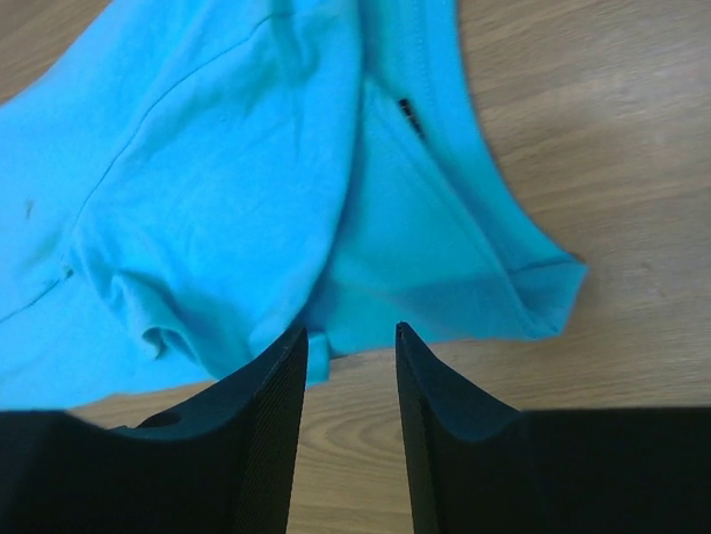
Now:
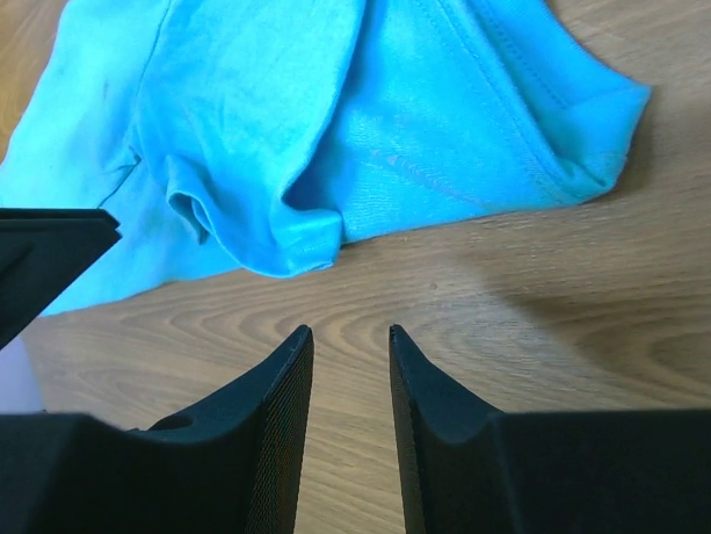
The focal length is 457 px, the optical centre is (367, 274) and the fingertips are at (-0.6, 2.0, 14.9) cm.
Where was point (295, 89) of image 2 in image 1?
[281, 232]
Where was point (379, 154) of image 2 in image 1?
[366, 288]
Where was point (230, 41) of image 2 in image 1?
[200, 181]
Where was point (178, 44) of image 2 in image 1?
[134, 176]
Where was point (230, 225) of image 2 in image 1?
[198, 341]
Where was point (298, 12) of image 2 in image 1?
[281, 168]
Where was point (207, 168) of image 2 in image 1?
[168, 289]
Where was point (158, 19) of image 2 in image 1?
[110, 152]
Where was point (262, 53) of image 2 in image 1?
[241, 196]
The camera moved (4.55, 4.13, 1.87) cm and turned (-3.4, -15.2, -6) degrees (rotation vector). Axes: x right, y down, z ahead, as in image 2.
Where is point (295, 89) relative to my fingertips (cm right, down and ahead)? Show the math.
Same point in image 1: (281, 232)
Lens distortion: small
Corrected for the turn = (281, 232) rotated by (3.4, 15.2, 6) degrees = (409, 203)
Parallax in x = 409 - 295 = 114 px
Pixels from centre = 409 - 367 = 42 px
Depth = (focal length × move right - pixels from centre × move ahead) / parallax = (457 × 4.55 - 42 × 1.87) / 114 = (2079.35 - 78.54) / 114 = 2000.81 / 114 = 17.6 cm
Right of the camera = (x - centre x) × depth / focal length = (295 - 367) × 17.6 / 457 = -2.8 cm
Down from the camera = (y - centre y) × depth / focal length = (89 - 274) × 17.6 / 457 = -7.1 cm
From the fingertips = (right, down, depth) - fingertips = (-2.8, -7.1, 17.6) - (-0.6, 2.0, 14.9) = (-2.2, -9.1, 2.7) cm
Would closing now pinch that exact spot? no
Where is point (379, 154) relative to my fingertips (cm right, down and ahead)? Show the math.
Same point in image 1: (366, 288)
Lens distortion: small
Corrected for the turn = (366, 288) rotated by (3.4, 15.2, 6) degrees = (490, 267)
Parallax in y = 267 - 154 = 113 px
Pixels from centre = 267 - 274 = -7 px
Depth = (focal length × move down - pixels from centre × move ahead) / parallax = (457 × 4.13 - (-7) × 1.87) / 113 = (1887.41 - (-13.09)) / 113 = 1900.5 / 113 = 16.8 cm
Right of the camera = (x - centre x) × depth / focal length = (379 - 367) × 16.8 / 457 = 0.4 cm
Down from the camera = (y - centre y) × depth / focal length = (154 - 274) × 16.8 / 457 = -4.4 cm
From the fingertips = (right, down, depth) - fingertips = (0.4, -4.4, 16.8) - (-0.6, 2.0, 14.9) = (1.0, -6.4, 1.9) cm
Would closing now pinch that exact spot? no
